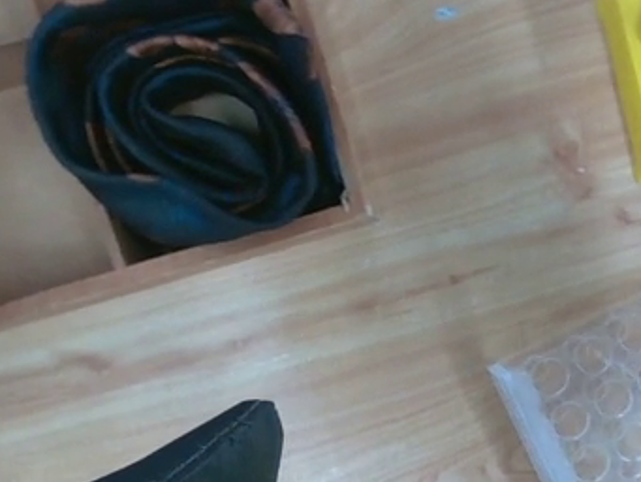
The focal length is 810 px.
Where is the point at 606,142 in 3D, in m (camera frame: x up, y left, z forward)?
(0.042, -0.119, 0.330)

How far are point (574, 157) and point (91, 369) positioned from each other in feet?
0.703

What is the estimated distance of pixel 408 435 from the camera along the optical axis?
0.333 metres

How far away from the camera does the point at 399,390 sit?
0.334 metres

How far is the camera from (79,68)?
286mm

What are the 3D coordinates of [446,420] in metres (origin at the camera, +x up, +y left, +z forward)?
(-0.075, -0.053, 0.332)

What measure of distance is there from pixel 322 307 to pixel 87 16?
135mm

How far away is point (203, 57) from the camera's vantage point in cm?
28.5

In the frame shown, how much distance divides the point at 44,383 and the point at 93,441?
3.0cm

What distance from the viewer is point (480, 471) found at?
0.330 metres

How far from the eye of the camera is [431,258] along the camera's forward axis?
1.097ft

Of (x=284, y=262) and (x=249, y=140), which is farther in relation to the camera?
(x=284, y=262)

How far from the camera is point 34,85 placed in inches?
10.65

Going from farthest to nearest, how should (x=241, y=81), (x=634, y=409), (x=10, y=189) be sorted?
(x=10, y=189) > (x=634, y=409) > (x=241, y=81)

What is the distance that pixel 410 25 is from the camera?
33.7cm

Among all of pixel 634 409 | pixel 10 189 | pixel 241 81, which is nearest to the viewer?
pixel 241 81

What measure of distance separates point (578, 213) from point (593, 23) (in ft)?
0.258

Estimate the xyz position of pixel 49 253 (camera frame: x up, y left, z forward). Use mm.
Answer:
(-6, 102, 342)

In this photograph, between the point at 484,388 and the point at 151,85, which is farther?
the point at 484,388

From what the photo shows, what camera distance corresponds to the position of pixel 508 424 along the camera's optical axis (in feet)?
1.082

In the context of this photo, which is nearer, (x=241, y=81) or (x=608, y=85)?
(x=241, y=81)

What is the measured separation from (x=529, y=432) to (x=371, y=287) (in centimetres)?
8.8

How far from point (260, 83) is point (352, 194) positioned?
0.156 ft
